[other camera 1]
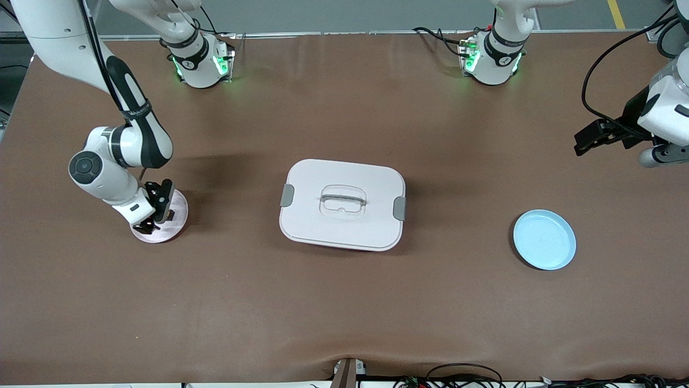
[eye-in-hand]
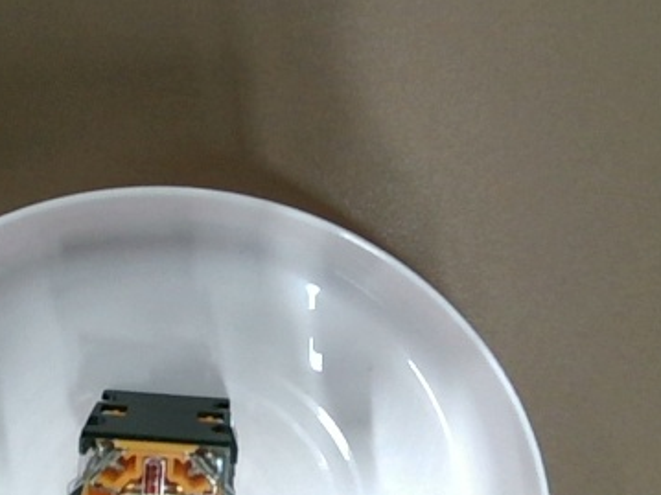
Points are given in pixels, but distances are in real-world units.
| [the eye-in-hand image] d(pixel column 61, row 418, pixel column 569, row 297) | 13 centimetres |
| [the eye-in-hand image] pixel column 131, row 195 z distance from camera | 15 centimetres |
